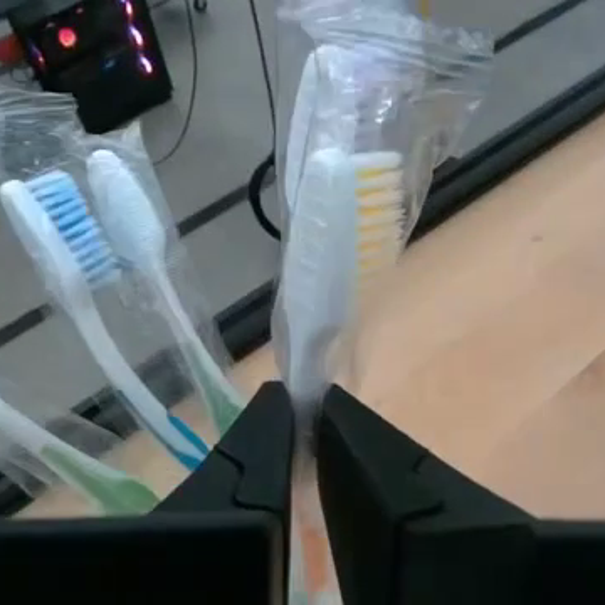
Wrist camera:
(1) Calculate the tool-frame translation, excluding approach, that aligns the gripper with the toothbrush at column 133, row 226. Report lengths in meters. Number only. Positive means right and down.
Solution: (-0.039, -0.028)
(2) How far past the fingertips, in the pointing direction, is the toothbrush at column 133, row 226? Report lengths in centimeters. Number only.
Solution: 3.7
